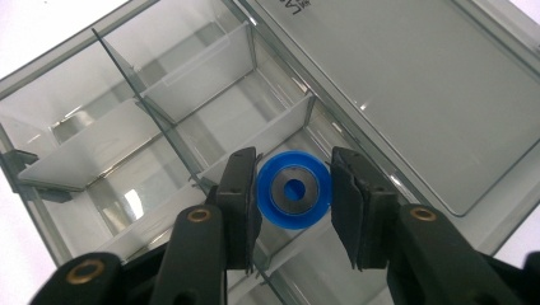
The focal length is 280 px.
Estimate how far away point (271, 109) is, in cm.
16.8
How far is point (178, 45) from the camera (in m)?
0.182
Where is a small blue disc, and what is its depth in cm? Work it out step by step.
Location: (271, 198)
Opposite edges: (294, 150), (294, 229)
Span in pixels = 229 − 150 = 79 px
Physical span ≈ 2.7 cm
Depth = focal length × physical span / span in pixels = 280 × 2.7 / 79 = 9.6 cm
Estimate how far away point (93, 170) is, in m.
0.152
